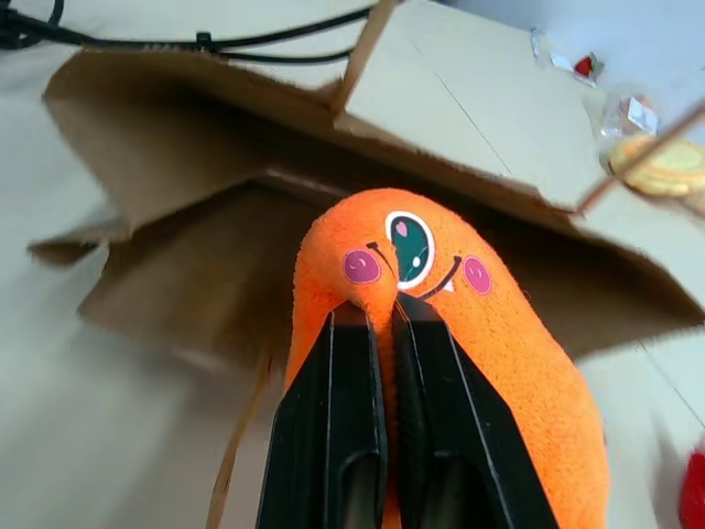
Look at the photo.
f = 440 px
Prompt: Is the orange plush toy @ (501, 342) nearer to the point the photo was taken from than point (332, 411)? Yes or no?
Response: No.

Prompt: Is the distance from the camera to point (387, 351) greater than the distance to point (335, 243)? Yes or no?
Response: No.

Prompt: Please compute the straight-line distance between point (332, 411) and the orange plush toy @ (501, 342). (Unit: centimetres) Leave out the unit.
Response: 6.6

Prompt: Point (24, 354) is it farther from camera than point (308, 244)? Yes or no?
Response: Yes.

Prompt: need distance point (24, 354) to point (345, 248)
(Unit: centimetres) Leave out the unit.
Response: 14.0

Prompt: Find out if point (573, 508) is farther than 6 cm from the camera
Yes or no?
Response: Yes.

